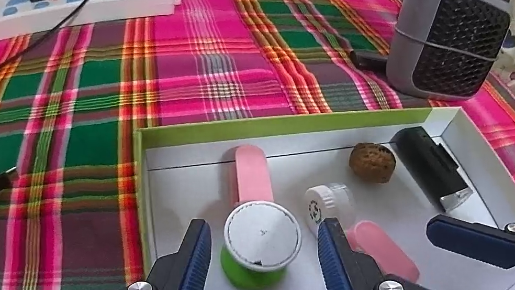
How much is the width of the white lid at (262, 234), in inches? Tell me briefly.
The white lid at (262, 234) measures 1.3 in across.
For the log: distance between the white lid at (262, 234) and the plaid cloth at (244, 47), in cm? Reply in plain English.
Straight-line distance, the white lid at (262, 234) to the plaid cloth at (244, 47): 20.5 cm.
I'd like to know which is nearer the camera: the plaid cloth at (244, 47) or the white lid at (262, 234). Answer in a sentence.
Between the white lid at (262, 234) and the plaid cloth at (244, 47), the nearer to the camera turns out to be the white lid.
